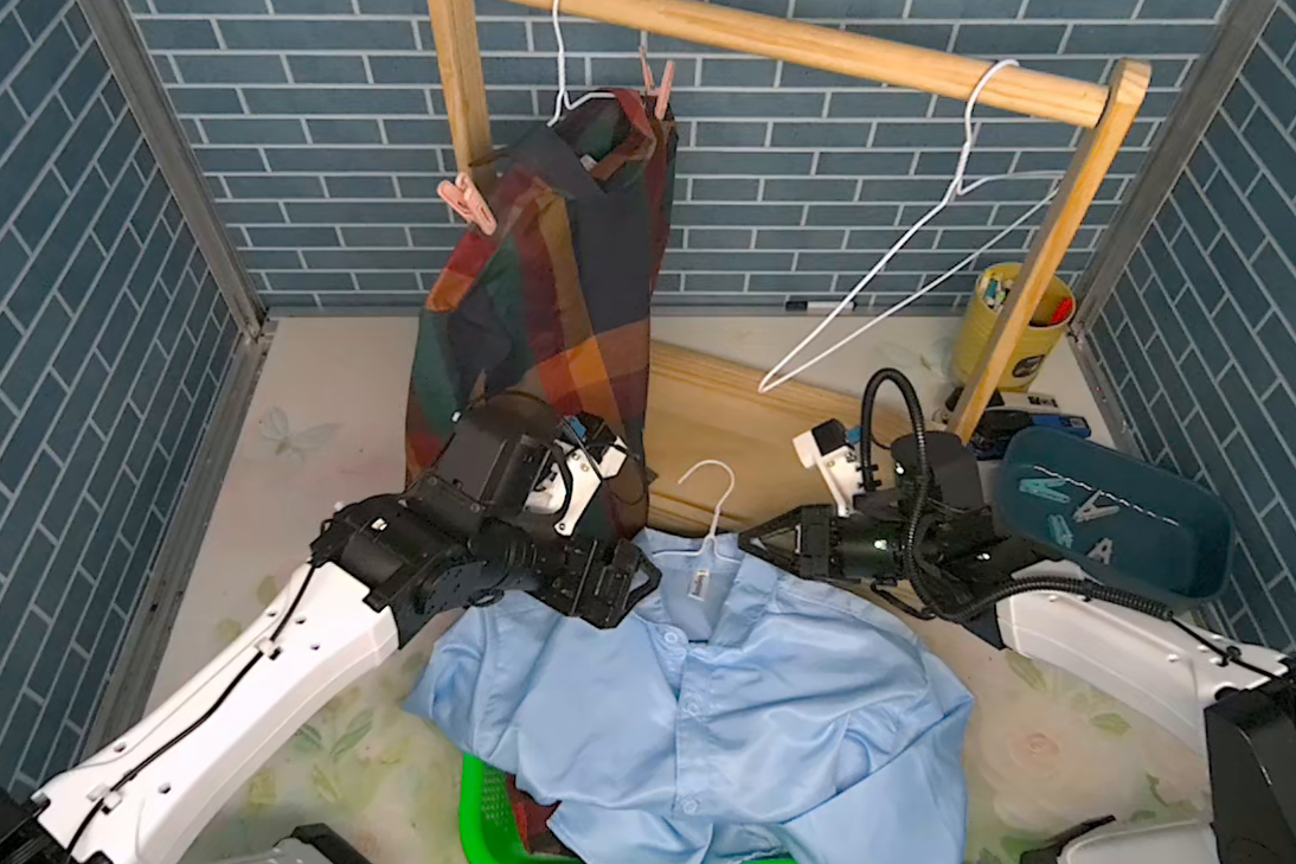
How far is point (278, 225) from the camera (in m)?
1.156
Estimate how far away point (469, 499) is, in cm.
57.0
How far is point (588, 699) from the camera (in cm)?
74.3
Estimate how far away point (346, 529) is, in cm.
53.3
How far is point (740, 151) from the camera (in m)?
1.074
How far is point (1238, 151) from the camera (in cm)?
96.3
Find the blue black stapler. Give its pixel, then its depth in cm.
(989, 441), 106.7 cm
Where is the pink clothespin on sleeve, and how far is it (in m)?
(463, 200), 0.664 m
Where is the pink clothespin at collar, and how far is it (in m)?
(662, 90), 0.880 m
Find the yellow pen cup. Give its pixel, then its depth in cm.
(998, 292), 108.3 cm
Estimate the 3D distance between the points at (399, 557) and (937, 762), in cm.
49.5
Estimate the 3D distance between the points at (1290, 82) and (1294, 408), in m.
0.331
